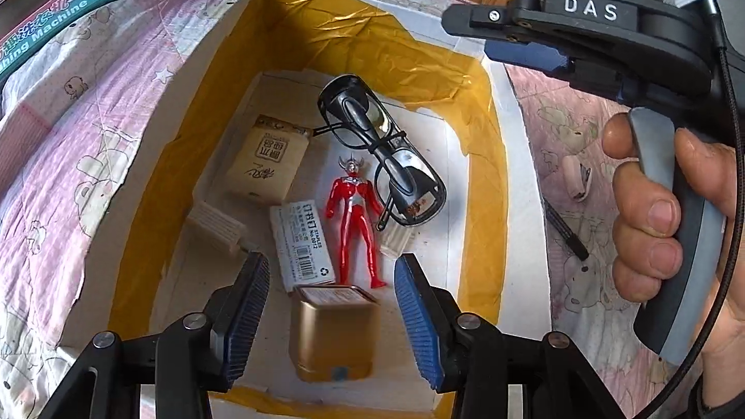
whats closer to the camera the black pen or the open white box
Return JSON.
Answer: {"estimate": "open white box"}
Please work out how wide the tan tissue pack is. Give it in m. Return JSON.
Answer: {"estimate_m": 0.052}
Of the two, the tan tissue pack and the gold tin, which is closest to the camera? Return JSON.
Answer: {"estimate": "gold tin"}
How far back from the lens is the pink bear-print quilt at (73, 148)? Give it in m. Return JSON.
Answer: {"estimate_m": 0.260}
